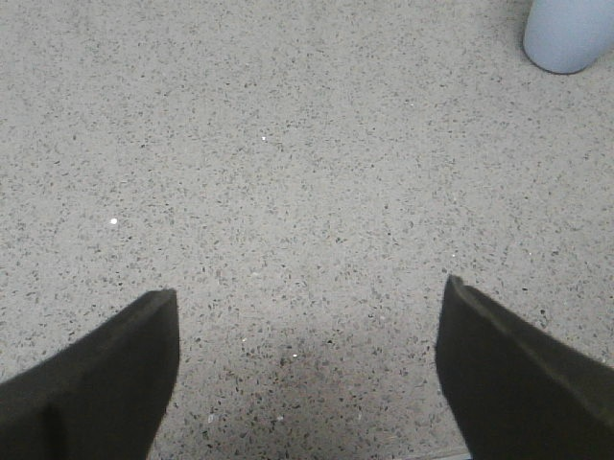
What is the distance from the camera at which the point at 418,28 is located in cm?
39.1

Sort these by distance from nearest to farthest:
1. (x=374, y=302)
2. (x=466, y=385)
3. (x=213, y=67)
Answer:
1. (x=466, y=385)
2. (x=374, y=302)
3. (x=213, y=67)

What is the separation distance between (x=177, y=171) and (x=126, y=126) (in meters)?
0.056

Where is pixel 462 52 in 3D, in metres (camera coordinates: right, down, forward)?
(0.124, -0.125, 0.379)

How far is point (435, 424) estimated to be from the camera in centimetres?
25.2

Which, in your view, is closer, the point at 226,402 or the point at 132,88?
the point at 226,402

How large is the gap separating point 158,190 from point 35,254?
0.083 metres

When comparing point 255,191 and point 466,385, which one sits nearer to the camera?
point 466,385

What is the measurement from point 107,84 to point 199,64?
0.228 feet

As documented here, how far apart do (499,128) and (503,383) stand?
29.2 cm

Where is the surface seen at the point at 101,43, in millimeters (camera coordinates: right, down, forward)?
(-164, -131, 376)

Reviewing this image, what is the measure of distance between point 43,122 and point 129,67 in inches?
2.91

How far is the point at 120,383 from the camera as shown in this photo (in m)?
0.084

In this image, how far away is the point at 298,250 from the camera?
29.7 cm

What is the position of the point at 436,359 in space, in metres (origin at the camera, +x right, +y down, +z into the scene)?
(0.031, 0.037, 0.115)

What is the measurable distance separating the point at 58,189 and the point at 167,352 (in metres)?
0.252

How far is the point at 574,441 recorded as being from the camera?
0.068m

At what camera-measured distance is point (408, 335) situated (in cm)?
27.4

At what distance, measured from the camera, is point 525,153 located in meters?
0.335

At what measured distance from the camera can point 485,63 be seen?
0.374 meters

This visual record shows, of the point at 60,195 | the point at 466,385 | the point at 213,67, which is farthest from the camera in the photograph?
the point at 213,67

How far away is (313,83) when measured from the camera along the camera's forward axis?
36.1 cm

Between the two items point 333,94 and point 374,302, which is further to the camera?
point 333,94
